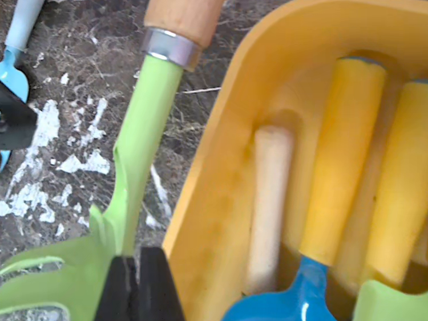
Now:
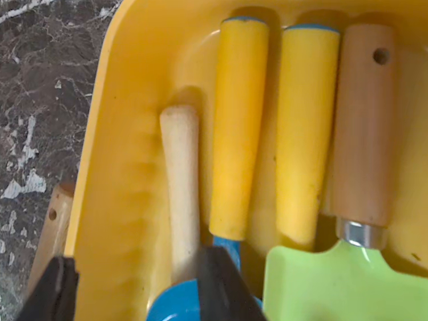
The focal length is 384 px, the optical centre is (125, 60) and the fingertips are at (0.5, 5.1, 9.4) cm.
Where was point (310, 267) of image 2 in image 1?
[400, 305]
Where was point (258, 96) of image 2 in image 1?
[368, 137]
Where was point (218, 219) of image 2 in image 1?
[310, 241]
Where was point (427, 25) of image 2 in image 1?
out of view
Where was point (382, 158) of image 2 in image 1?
out of view
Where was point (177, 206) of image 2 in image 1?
[262, 219]
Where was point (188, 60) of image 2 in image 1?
[291, 85]
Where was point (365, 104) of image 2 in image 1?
out of view
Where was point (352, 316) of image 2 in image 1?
out of view
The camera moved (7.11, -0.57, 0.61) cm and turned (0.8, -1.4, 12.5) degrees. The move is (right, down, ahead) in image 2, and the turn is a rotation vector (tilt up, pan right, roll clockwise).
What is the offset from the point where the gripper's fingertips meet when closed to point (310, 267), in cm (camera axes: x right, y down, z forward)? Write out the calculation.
Match in image 1: (400, 305)
Lens distortion: small
Corrected for the turn = (400, 305) rotated by (-0.8, 1.4, -12.5) degrees = (466, 249)
Disparity in x = 466 - 310 = 156 px
Pixels from centre = 466 - 125 = 341 px
Depth = (focal length × move right - pixels from centre × move ahead) / disparity = (384 × 7.11 - 341 × 0.61) / 156 = (2730.24 - 208.01) / 156 = 2522.23 / 156 = 16.2 cm
Right of the camera ≈ 7.8 cm
Down from the camera ≈ 8.2 cm
From the fingertips = (right, down, depth) - fingertips = (7.8, 8.2, 16.2) - (0.5, 5.1, 9.4) = (7.3, 3.1, 6.8) cm
Between the fingers? no
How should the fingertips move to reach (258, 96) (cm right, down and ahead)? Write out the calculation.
Match in image 1: (368, 137)
Lens distortion: small
Corrected for the turn = (368, 137) rotated by (-0.8, 1.4, -12.5) degrees = (394, 87)
Disparity in x = 394 - 258 = 136 px
Pixels from centre = 394 - 125 = 269 px
Depth = (focal length × move right - pixels from centre × move ahead) / disparity = (384 × 7.11 - 269 × 0.61) / 136 = (2730.24 - 164.09) / 136 = 2566.15 / 136 = 18.9 cm
Right of the camera = (x - centre x) × depth / focal length = (258 - 125) × 18.9 / 384 = 6.5 cm
Down from the camera = (y - centre y) × depth / focal length = (96 - 60) × 18.9 / 384 = 1.8 cm
From the fingertips = (right, down, depth) - fingertips = (6.5, 1.8, 18.9) - (0.5, 5.1, 9.4) = (6.0, -3.3, 9.5) cm
Between the fingers? no
